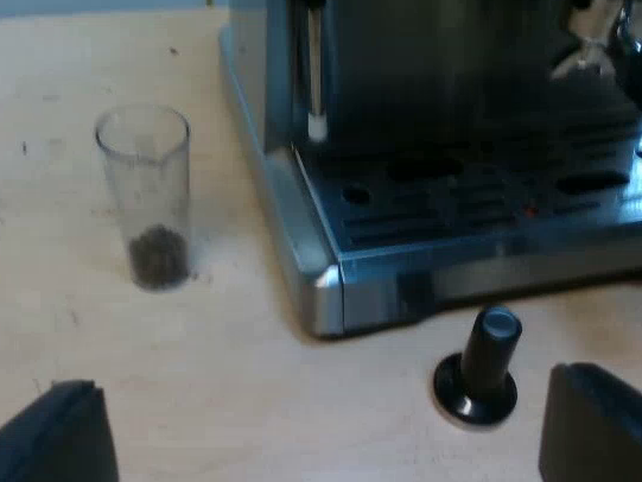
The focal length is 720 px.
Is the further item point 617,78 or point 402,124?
point 402,124

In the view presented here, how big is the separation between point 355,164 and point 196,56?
259mm

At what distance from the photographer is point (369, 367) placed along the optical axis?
0.445 metres

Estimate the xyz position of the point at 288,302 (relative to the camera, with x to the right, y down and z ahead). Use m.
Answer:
(-0.021, 0.041, 0.478)

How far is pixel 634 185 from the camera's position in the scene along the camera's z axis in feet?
1.648

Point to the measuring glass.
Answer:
(145, 200)

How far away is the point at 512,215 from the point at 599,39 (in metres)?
0.116

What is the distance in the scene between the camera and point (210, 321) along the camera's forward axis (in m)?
0.461

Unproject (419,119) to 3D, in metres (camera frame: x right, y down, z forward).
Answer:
(0.071, -0.087, 0.521)

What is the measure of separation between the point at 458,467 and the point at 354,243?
0.142 m

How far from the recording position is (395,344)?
46.0cm

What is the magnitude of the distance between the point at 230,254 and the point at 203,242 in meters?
0.023

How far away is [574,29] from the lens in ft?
1.426

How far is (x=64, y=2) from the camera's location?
109.0 centimetres

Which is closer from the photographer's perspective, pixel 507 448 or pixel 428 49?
pixel 507 448

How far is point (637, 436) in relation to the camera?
91 mm

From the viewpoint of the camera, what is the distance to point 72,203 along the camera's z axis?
0.527 metres

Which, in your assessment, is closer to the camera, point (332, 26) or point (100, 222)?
point (332, 26)
